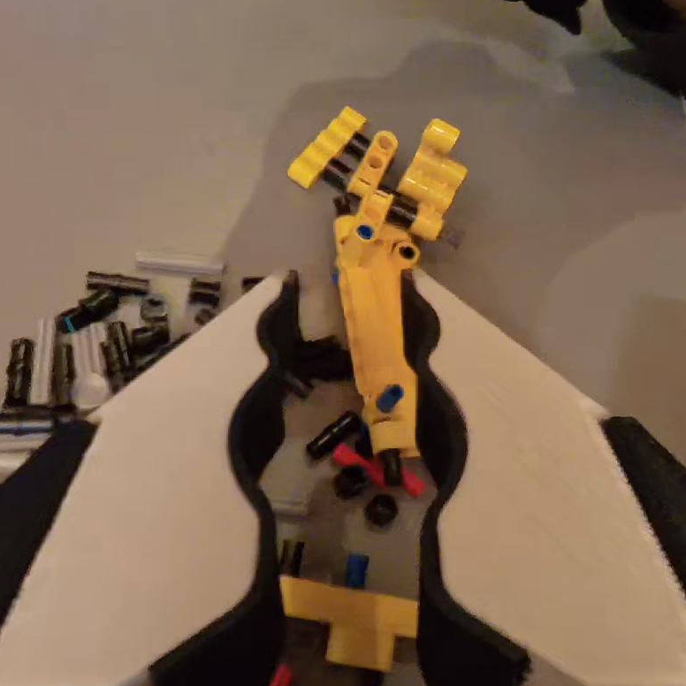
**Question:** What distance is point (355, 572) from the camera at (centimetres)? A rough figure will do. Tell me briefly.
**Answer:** The distance between the lens and point (355, 572) is 16 centimetres.

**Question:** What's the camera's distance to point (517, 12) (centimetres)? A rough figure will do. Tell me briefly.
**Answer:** Measured from the camera, point (517, 12) is 32 centimetres away.

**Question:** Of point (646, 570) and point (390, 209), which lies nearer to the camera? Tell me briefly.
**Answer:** Measured from the camera, the closer of point (646, 570) and point (390, 209) is point (646, 570).

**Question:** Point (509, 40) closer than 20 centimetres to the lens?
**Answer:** no

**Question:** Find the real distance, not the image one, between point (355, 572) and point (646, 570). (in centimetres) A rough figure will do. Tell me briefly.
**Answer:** Taking depth into account, point (355, 572) and point (646, 570) are 10 centimetres apart.

